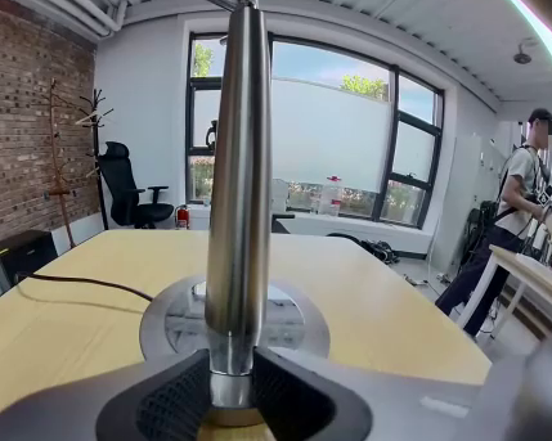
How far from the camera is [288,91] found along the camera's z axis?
2.31m

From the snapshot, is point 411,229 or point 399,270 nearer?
point 399,270

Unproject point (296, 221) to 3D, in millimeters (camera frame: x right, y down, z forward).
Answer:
(253, 13, 2436)

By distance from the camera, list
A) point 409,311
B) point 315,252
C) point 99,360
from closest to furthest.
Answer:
point 99,360
point 409,311
point 315,252

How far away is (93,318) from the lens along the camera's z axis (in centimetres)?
12.5

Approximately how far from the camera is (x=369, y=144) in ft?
8.59

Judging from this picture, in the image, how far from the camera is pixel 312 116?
2.42 metres

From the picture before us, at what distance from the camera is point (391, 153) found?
2.66m

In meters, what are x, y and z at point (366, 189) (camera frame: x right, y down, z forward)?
(1.267, -0.452, 2.755)

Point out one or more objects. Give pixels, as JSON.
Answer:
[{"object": "person", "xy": [526, 208]}, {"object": "upright pole", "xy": [239, 190]}]

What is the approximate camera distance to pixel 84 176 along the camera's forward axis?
1.61m

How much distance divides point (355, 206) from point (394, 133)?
118.2 cm

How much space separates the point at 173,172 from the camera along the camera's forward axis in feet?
6.67

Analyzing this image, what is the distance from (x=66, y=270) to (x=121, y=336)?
197mm

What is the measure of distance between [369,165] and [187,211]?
8.074ft

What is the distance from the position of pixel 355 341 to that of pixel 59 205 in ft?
8.18

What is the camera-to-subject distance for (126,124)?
1.78m

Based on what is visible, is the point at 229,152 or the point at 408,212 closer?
the point at 229,152
